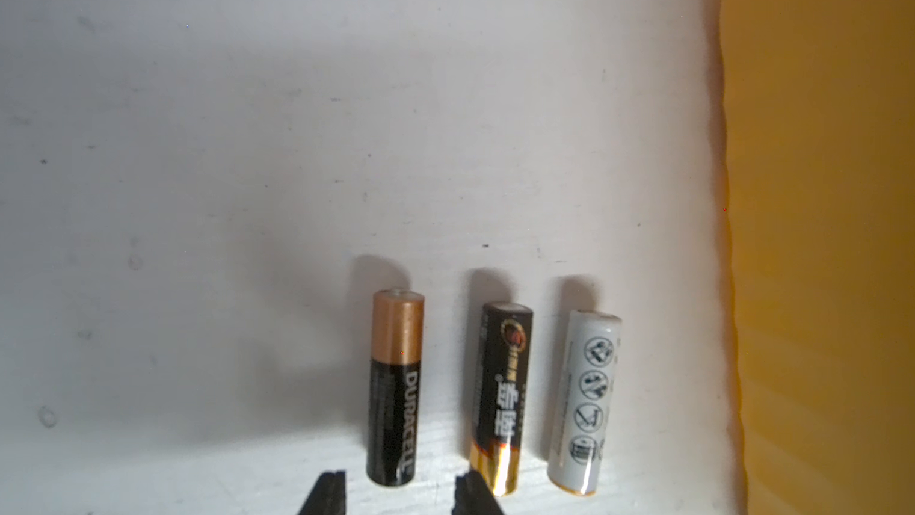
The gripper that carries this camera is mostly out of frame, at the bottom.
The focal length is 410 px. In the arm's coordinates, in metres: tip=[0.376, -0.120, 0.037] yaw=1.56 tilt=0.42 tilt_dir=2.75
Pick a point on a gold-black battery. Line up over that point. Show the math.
Gold-black battery: at (398, 307)
Spot straight below the gripper: (395, 458)
Offset right in the picture ≈ 0.001 m
Offset up in the picture ≈ 0.038 m
Picture right, in the arm's axes = (cos(yaw), sin(yaw)) = (cos(1.56), sin(1.56)) = (0.011, 1.000)
Picture up, in the arm's axes = (-sin(yaw), cos(yaw)) = (-1.000, 0.011)
Move = offset right · picture right + offset up · picture up = 0.001 · (0.011, 1.000) + 0.038 · (-1.000, 0.011) = (-0.038, 0.001) m
Goal = tip + move = (0.376, -0.120) + (-0.038, 0.001) = (0.338, -0.119) m
Length of the move = √((-0.038)² + 0.001²) = 0.038 m
Lined up before moving (within 0.02 m)? 0.038 ≥ 0.02, so no
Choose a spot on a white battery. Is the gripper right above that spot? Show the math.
White battery: at (595, 329)
Spot straight below the gripper: (395, 458)
Offset right in the picture ≈ 0.056 m
Offset up in the picture ≈ 0.031 m
Picture right, in the arm's axes = (cos(yaw), sin(yaw)) = (cos(1.56), sin(1.56)) = (0.011, 1.000)
Picture up, in the arm's axes = (-sin(yaw), cos(yaw)) = (-1.000, 0.011)
Move = offset right · picture right + offset up · picture up = 0.056 · (0.011, 1.000) + 0.031 · (-1.000, 0.011) = (-0.030, 0.056) m
Goal = tip + move = (0.376, -0.120) + (-0.030, 0.056) = (0.346, -0.064) m
Length of the move = √((-0.030)² + 0.056²) = 0.064 m
Lined up (within 0.02 m)? 0.064 ≥ 0.02, so no
